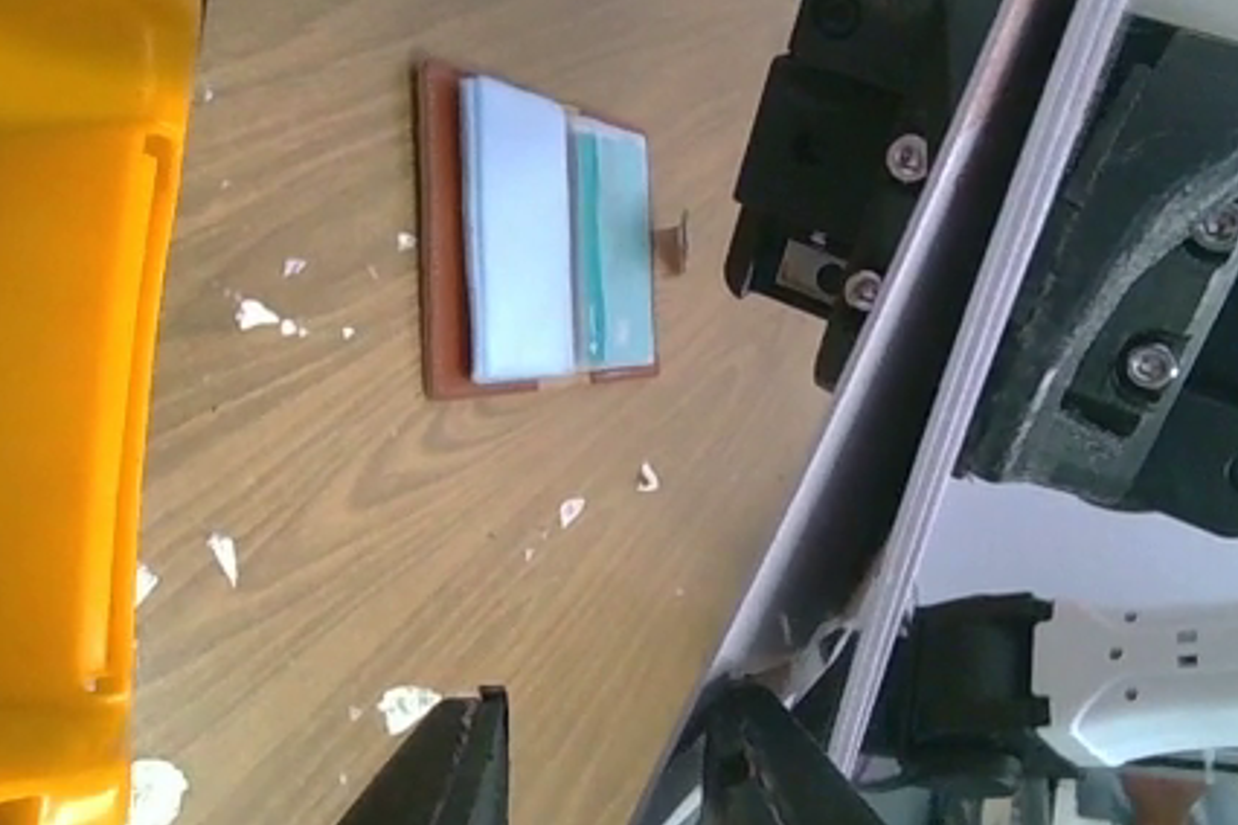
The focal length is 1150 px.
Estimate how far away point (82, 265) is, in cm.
19.4
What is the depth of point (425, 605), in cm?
34.1
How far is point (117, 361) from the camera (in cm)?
19.2
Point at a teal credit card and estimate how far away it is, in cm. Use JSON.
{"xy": [611, 169], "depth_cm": 44.2}
